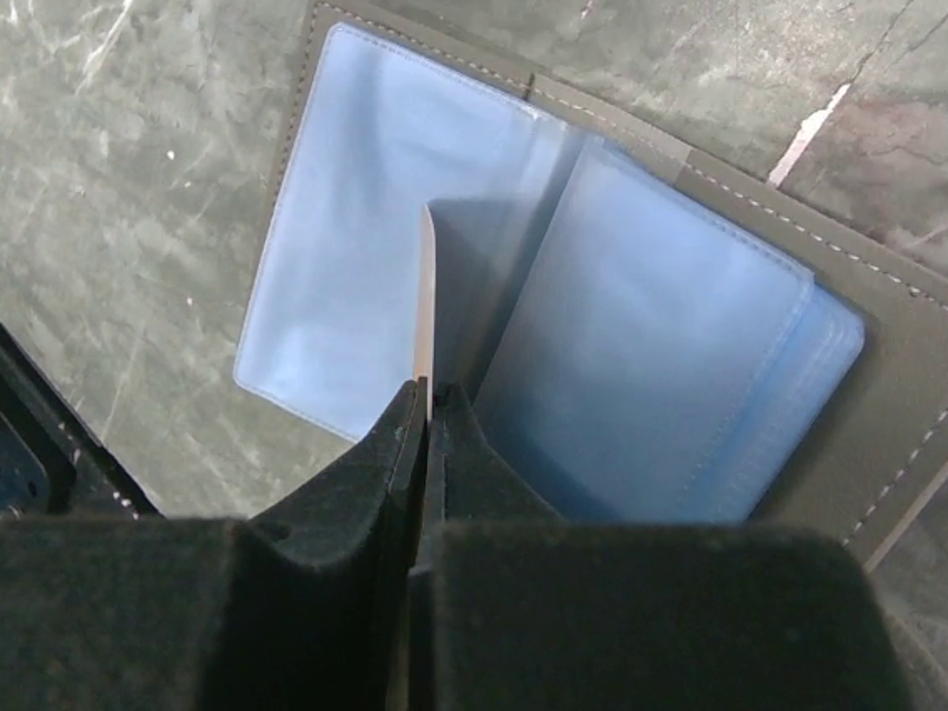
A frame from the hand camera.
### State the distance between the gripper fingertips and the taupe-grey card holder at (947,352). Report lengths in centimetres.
9.2 centimetres in a straight line.

